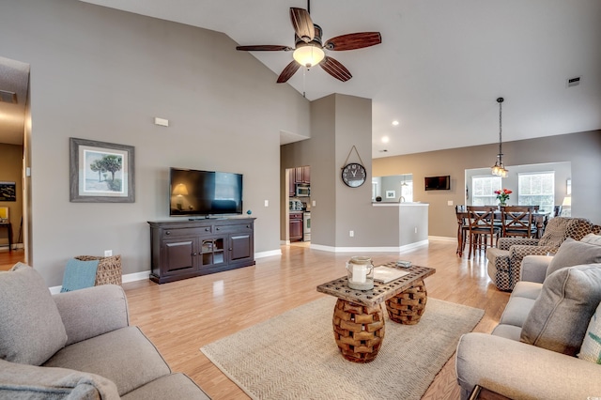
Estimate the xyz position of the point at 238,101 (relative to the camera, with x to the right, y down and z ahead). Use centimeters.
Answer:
(-116, -183, 510)

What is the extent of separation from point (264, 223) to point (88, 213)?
2835 millimetres

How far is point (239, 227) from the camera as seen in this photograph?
464 centimetres

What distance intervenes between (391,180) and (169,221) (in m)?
10.6

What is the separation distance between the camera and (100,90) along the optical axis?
3639 millimetres

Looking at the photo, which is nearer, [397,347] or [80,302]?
[80,302]

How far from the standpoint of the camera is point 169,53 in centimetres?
424

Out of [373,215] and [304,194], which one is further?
[304,194]

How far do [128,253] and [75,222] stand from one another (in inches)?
29.3

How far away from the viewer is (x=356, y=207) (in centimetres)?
611

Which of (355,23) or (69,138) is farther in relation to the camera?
(355,23)

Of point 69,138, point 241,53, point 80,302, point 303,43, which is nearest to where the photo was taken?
point 80,302

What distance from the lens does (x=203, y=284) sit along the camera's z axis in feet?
12.3

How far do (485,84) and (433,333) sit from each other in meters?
4.73

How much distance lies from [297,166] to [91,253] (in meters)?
4.54

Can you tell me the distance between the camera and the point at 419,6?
3.58 metres

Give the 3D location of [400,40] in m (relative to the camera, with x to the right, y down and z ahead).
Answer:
(1.56, -2.48, 4.27)

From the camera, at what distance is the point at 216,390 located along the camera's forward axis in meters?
1.66

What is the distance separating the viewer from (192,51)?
4484 millimetres

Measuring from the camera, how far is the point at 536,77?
4.59 m

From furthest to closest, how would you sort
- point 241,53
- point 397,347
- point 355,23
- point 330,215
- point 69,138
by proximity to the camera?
point 330,215
point 241,53
point 355,23
point 69,138
point 397,347

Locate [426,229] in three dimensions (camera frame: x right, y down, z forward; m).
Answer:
(3.33, 0.78, 7.23)

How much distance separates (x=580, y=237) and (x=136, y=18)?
6.16 m
